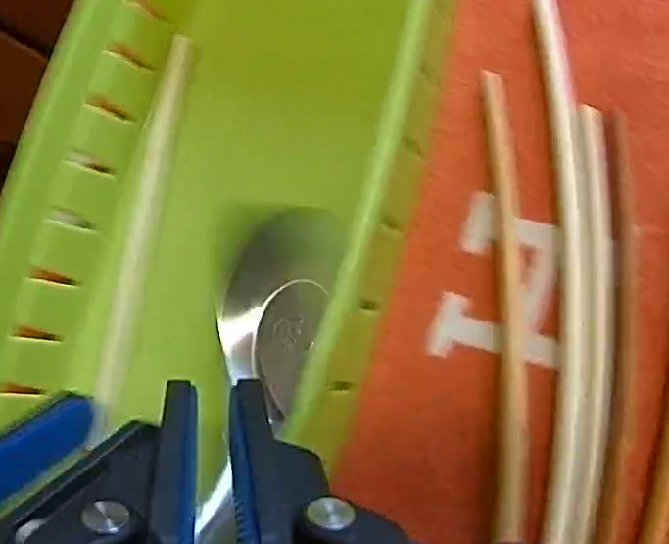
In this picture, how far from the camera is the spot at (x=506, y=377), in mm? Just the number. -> 147
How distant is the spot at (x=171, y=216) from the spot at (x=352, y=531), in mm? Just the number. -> 141
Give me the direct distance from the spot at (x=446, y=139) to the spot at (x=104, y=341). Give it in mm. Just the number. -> 129
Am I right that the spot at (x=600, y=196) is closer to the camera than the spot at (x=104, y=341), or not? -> yes
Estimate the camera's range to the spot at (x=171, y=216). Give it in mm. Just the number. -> 196
